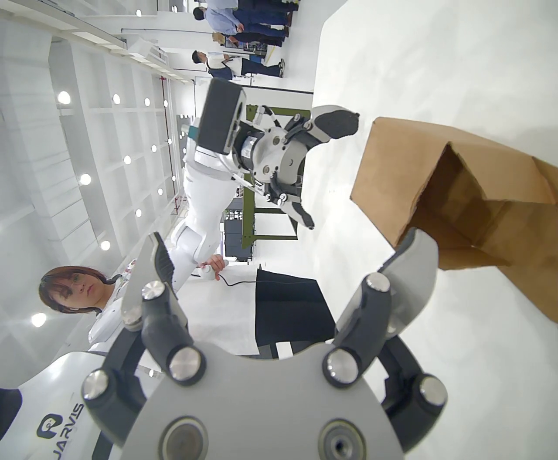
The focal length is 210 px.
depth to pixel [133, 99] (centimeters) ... 516.2
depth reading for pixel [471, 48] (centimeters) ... 15.4
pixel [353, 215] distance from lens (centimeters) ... 36.0
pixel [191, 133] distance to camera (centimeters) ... 20.2
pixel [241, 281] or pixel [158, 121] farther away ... pixel [158, 121]
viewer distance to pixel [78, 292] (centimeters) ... 64.8
